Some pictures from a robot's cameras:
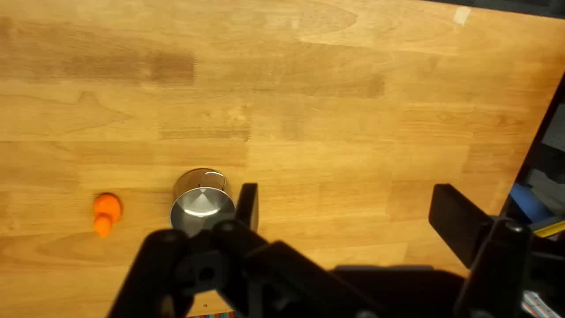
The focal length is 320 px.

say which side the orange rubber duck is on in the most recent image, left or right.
Left
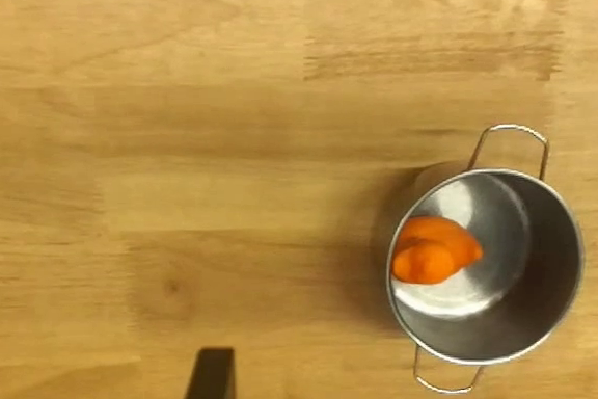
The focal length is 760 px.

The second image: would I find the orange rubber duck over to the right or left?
Right
